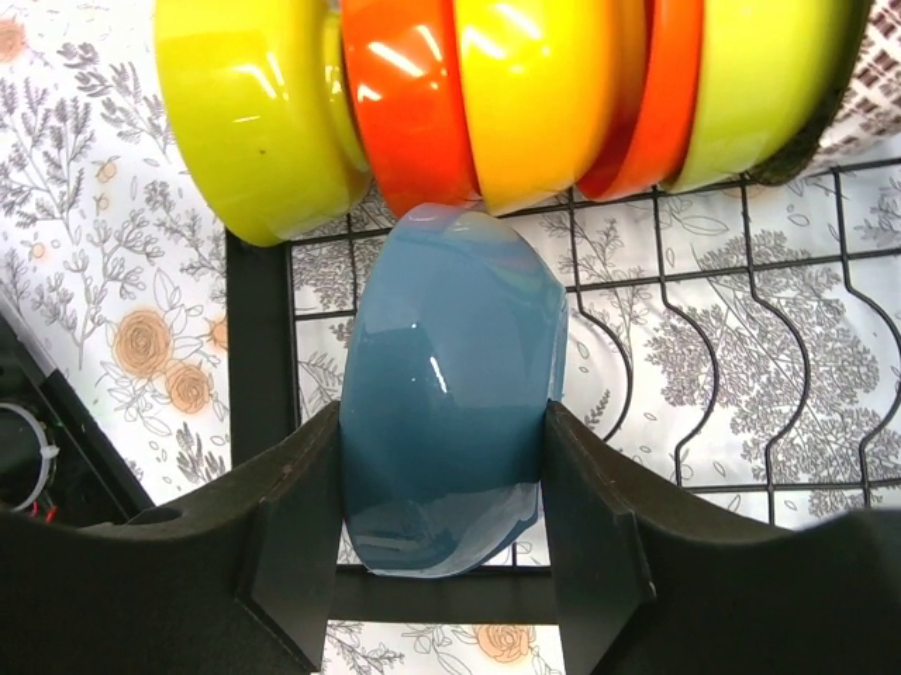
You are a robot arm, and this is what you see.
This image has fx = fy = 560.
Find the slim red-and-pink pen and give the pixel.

The camera can't see the slim red-and-pink pen from here.

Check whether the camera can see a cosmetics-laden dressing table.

no

Point to a blue bowl, then give the depth in inches.

(x=451, y=380), 4.9 inches

